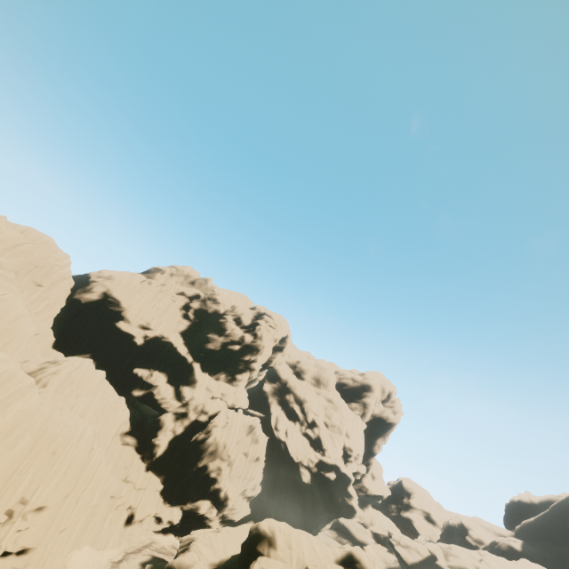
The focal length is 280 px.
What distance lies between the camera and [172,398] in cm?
4381

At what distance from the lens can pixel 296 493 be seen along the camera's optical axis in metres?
53.3

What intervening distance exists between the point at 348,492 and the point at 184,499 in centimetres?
2999

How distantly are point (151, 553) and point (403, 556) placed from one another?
4120cm

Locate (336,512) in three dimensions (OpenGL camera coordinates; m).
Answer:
(9.49, -41.61, -51.91)

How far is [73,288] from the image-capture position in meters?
48.1

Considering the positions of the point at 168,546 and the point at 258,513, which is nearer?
the point at 168,546

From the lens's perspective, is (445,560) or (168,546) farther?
(445,560)

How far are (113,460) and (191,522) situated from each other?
1558cm

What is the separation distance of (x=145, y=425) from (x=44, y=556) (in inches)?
778

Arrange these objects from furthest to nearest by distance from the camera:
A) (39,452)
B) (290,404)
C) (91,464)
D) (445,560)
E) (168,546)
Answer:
(290,404) > (445,560) > (168,546) > (91,464) > (39,452)

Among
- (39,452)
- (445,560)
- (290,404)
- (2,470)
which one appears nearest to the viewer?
(2,470)

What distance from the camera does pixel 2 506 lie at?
19875 millimetres

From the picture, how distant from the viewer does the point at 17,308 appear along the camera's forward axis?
29.8 metres

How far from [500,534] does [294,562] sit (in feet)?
276

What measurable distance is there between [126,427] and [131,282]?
2515 cm

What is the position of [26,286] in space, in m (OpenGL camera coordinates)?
(-35.63, -0.31, -39.25)

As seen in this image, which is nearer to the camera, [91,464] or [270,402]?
[91,464]

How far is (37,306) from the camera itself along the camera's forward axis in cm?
4006

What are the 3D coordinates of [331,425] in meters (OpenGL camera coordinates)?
(10.63, -32.10, -64.81)

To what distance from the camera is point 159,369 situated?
154 ft

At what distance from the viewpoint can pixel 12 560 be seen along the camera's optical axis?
66.6 feet

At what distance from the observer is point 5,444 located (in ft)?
63.6
